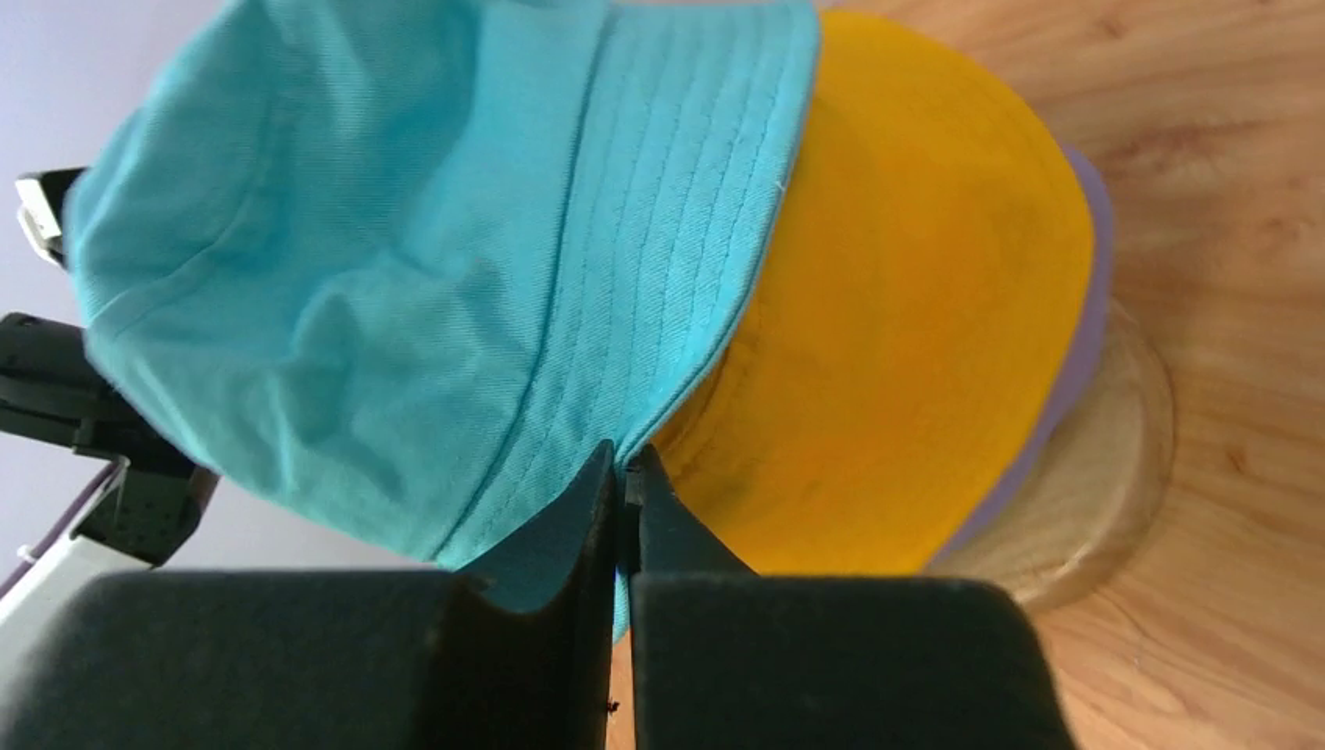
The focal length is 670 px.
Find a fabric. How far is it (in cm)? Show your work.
Location: (425, 199)
Endpoints: (73, 281), (751, 286)
Span in the image = √((751 - 73)² + (286 - 281)²) = 678 px
Actual span ≈ 15.4 cm
Distance = focal length · actual span / span in the image = 670 · 15.4 / 678 = 15.2 cm
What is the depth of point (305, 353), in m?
0.153
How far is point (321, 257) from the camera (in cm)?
16.8
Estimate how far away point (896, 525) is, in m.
0.181
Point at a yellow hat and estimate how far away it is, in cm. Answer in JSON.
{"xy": [844, 438], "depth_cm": 17.5}
